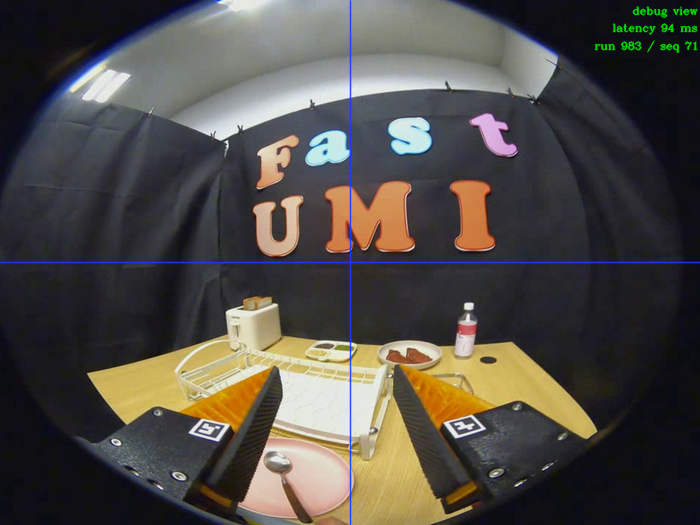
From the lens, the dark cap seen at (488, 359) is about 54.9 cm away.
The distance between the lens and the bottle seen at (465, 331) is 59.0 cm.
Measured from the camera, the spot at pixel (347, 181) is 94.1 cm away.
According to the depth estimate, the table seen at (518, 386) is 37.8 cm from the camera.
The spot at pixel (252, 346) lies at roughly 65.5 cm from the camera.
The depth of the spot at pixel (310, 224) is 98.5 cm.
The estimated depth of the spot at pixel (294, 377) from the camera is 50.7 cm.
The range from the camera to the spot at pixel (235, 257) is 112.2 cm.
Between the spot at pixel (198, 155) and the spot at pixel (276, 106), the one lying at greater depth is the spot at pixel (276, 106).
